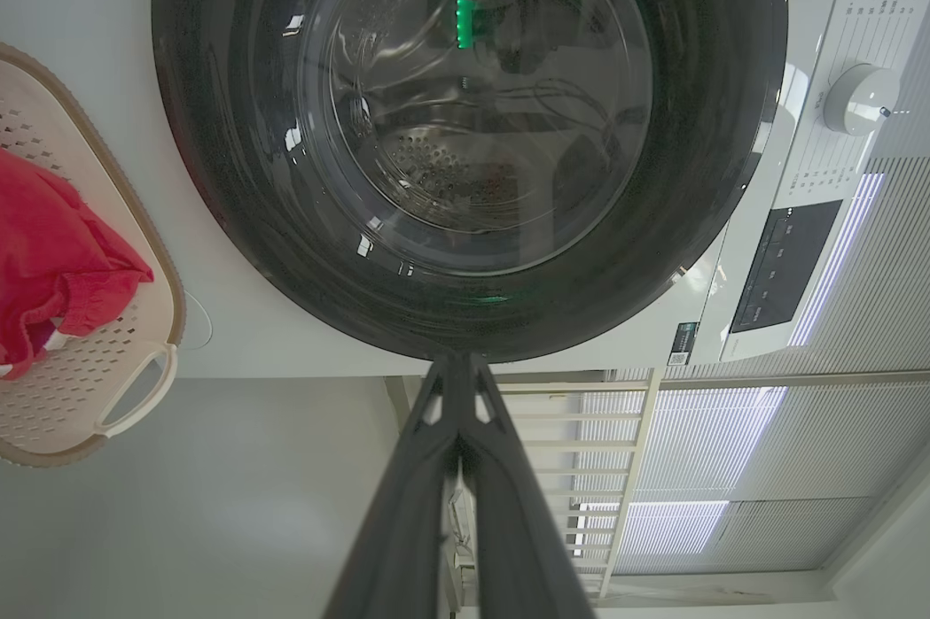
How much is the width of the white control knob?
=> About 51 millimetres.
